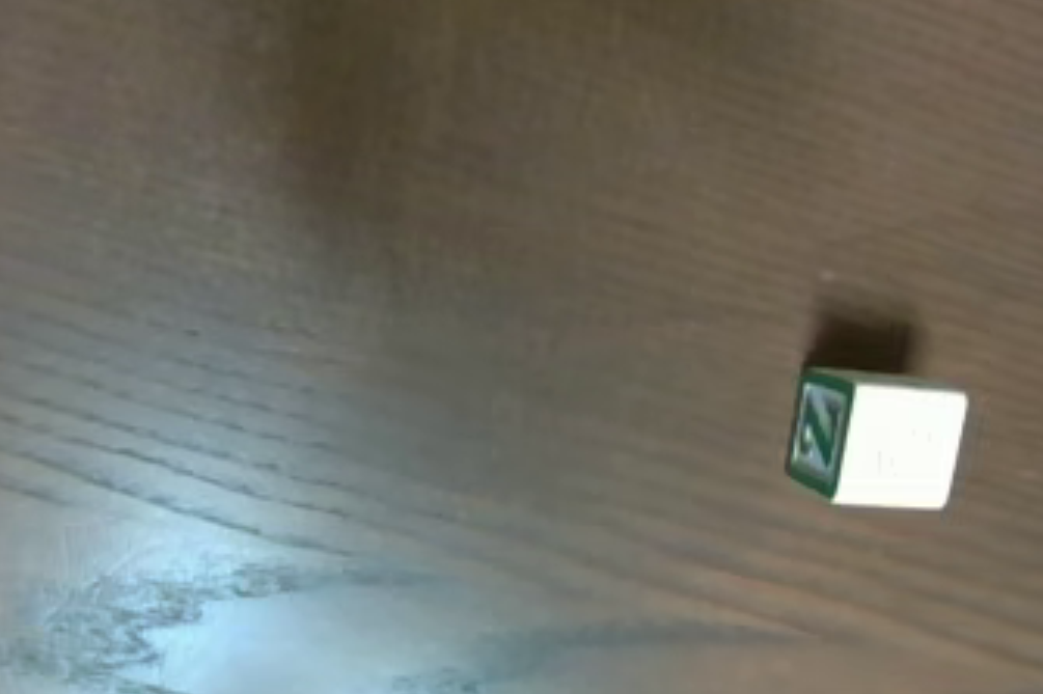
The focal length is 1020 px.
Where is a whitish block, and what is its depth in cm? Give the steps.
Pixel: (876, 437)
Endpoints: (795, 428), (958, 455)
Apparent size = sqrt((958 - 795)^2 + (455 - 428)^2) = 165 px
Physical size ≈ 3.9 cm
Distance = focal length * physical size / apparent size = 1020 * 3.9 / 165 = 24.1 cm
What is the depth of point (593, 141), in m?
0.24
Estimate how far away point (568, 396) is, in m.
0.26
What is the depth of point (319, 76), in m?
0.23
